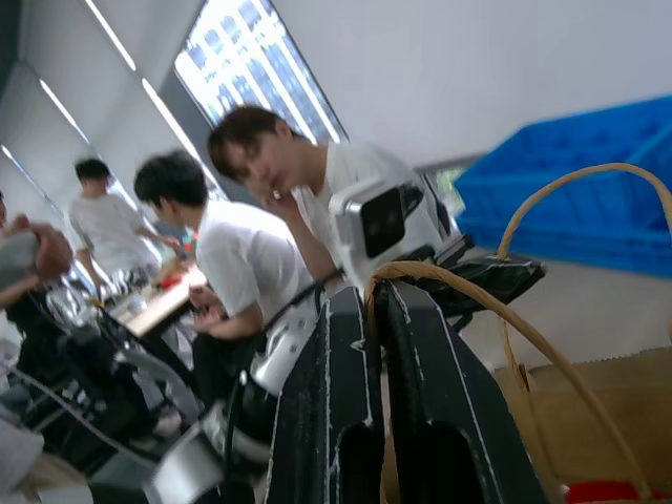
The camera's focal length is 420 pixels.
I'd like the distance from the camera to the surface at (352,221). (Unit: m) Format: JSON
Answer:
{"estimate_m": 0.258}
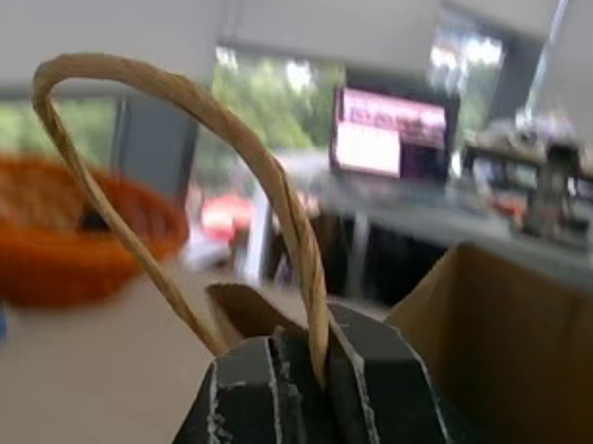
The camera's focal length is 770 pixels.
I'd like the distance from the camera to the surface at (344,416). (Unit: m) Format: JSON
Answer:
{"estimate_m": 0.069}
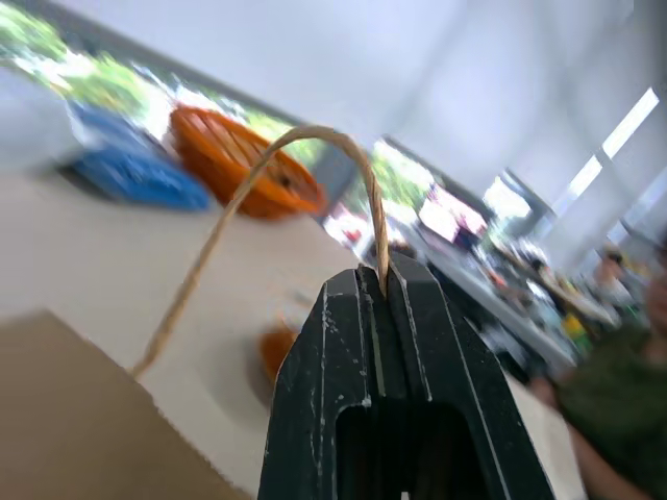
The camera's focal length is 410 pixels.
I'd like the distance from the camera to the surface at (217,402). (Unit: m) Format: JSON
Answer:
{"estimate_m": 0.283}
